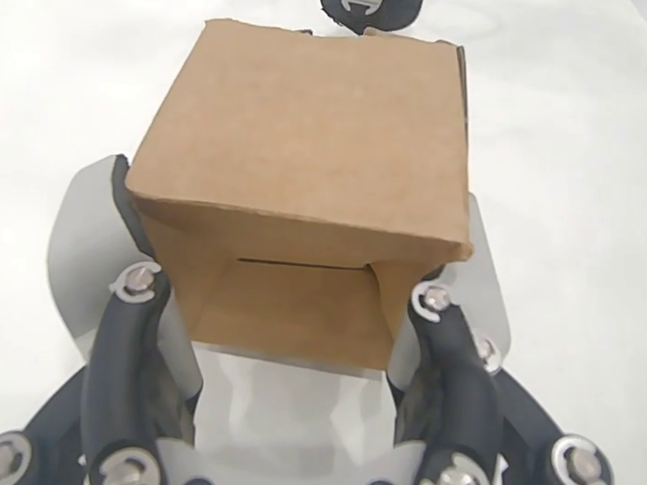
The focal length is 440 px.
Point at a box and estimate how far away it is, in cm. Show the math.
Location: (301, 183)
Opposite edges: (126, 180), (468, 211)
Span in the image = √((468 − 126)² + (211 − 180)²) = 343 px
Real span ≈ 8.1 cm
Distance from the camera = focal length × real span / span in the image = 440 × 8.1 / 343 = 10.4 cm
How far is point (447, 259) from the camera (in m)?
0.10
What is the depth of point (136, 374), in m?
0.07
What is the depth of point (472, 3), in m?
0.35
